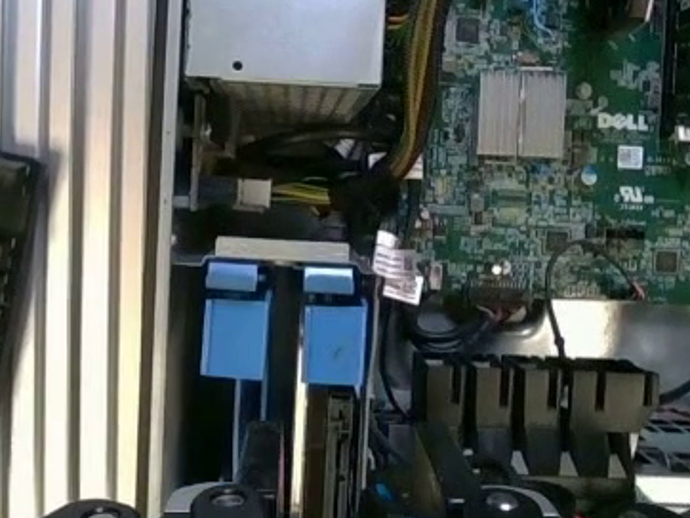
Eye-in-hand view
Input: How far from the camera would you say the spot at (136, 136) is, in cm?
Output: 40.1 centimetres.
Input: Can you tell how far the spot at (330, 465) is from the camera, in cm?
Output: 26.5 centimetres.
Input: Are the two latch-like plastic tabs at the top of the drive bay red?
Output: No, those two plastic tabs are blue.
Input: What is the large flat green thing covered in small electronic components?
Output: It's a Dell computer motherboard.
Input: Please tell me whether the spot at (332, 484) or the motherboard at (599, 132) is farther from the camera.
Output: The motherboard.
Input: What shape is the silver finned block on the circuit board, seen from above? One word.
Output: Square
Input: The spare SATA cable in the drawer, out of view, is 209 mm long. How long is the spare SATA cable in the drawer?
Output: The spare SATA cable is 209 mm long.
